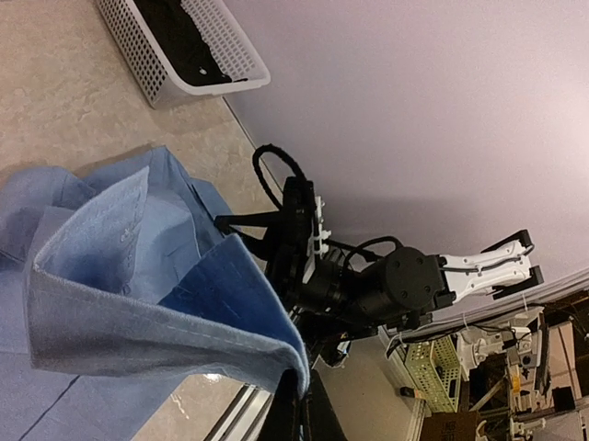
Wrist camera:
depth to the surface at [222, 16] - 0.560 metres
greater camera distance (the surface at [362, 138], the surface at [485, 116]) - the surface at [362, 138]
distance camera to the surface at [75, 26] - 0.380 metres
